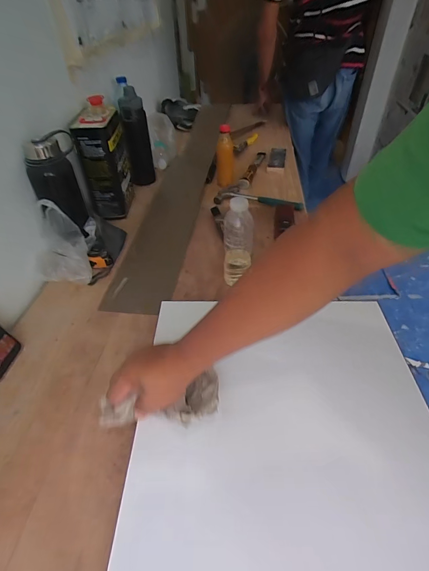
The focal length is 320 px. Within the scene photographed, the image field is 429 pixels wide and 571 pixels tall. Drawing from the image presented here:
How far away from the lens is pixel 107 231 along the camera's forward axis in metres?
0.781

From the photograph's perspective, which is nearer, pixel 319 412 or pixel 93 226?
pixel 319 412

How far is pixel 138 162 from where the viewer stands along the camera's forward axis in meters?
1.006

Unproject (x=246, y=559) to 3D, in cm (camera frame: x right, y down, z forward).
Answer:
(3.6, 30.8, 35.8)

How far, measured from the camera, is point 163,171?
3.628ft

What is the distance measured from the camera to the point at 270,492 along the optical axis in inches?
15.80

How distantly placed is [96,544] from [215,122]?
1.528 meters

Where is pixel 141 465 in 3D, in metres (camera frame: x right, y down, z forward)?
(-0.092, 0.226, 0.401)

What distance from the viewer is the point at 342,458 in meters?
0.427

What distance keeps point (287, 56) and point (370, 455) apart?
124.9cm

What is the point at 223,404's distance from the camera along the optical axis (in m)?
0.452

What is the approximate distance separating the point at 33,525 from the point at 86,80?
3.253 ft

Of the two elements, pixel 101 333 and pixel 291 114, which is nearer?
pixel 101 333

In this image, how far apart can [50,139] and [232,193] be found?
1.618 ft

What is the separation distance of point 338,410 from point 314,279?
249 mm

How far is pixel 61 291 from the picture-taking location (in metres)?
0.673

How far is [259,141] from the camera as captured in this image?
1.284 m

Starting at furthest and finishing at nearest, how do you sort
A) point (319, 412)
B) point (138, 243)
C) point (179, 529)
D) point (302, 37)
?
point (302, 37) → point (138, 243) → point (319, 412) → point (179, 529)

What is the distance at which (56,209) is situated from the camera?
630 millimetres

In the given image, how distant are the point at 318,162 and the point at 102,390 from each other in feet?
4.705

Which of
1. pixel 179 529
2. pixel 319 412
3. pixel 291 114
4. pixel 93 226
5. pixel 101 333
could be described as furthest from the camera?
pixel 291 114

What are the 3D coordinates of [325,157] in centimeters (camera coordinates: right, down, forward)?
(52.0, -60.0, 148.9)

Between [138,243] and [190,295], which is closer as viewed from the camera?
[190,295]
